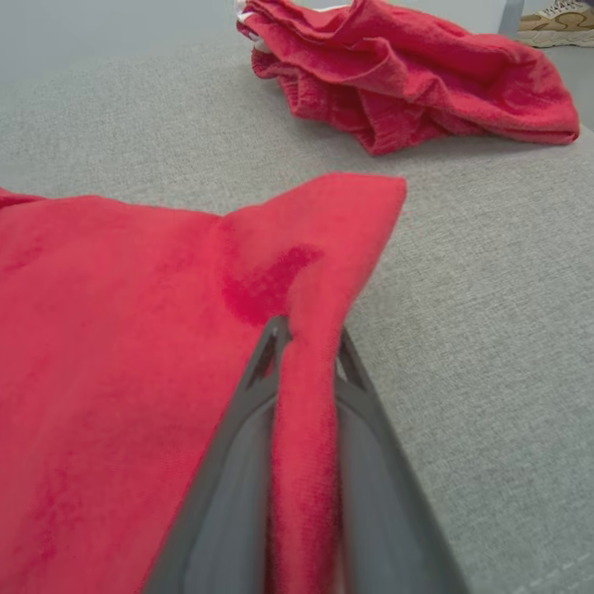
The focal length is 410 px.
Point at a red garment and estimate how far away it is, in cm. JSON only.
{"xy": [384, 71], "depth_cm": 17.1}
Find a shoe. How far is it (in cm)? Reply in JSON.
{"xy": [567, 23], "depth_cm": 107.5}
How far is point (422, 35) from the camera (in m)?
0.178
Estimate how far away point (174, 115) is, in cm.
25.6
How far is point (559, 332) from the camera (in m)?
0.148
